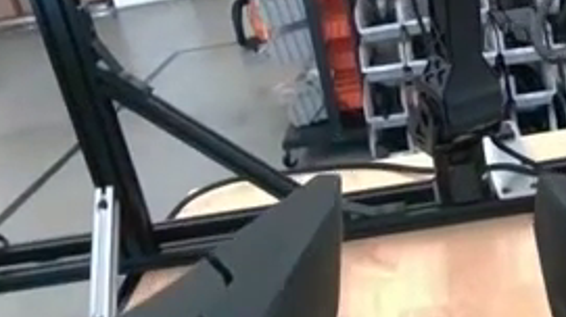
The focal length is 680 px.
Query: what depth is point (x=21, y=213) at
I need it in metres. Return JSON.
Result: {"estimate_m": 3.075}
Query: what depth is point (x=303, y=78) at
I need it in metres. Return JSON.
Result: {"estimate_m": 2.919}
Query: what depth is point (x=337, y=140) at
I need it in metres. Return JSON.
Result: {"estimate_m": 2.774}
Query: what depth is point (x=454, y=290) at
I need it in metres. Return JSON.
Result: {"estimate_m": 0.606}
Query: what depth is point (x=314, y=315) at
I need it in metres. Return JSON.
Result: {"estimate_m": 0.085}
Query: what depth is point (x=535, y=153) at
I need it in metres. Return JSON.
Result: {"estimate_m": 0.775}
